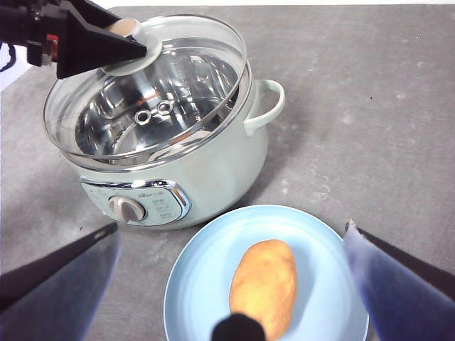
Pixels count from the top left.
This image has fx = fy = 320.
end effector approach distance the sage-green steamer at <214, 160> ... 19.4 centimeters.
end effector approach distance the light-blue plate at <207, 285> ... 16.8 centimeters.
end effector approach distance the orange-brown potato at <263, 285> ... 11.3 centimeters.
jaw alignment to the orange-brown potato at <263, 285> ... 2.7 centimeters right, 12.6 centimeters down.
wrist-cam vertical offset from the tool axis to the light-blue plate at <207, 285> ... 17.4 centimeters down.
